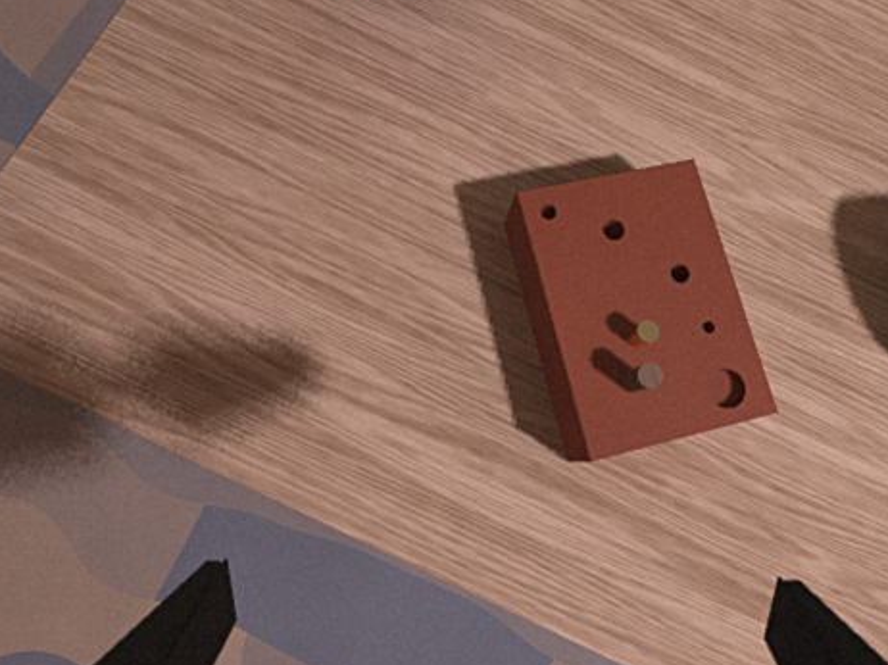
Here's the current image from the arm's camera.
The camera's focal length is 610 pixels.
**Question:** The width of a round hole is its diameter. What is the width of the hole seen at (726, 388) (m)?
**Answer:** 0.016

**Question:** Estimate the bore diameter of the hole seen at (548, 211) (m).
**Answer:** 0.007

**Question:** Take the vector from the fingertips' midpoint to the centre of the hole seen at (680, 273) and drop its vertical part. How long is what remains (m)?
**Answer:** 0.132

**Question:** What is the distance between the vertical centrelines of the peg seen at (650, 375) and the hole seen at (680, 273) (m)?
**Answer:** 0.049

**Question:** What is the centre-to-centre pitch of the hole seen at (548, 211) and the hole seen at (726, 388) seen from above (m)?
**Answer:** 0.097

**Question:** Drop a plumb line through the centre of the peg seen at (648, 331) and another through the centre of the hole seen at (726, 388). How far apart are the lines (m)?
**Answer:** 0.040

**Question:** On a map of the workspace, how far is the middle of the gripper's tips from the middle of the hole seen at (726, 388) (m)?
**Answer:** 0.116

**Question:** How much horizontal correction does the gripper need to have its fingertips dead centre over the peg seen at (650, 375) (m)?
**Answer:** 0.086

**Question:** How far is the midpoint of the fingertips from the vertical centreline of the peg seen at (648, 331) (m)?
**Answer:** 0.099

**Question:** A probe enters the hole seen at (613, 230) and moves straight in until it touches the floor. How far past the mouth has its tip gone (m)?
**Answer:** 0.010

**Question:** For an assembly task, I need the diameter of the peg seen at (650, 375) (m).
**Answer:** 0.009

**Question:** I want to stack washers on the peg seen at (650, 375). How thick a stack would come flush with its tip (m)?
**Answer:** 0.017

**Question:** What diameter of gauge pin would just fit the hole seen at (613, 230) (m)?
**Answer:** 0.009

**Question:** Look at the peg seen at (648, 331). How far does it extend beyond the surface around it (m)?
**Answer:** 0.012

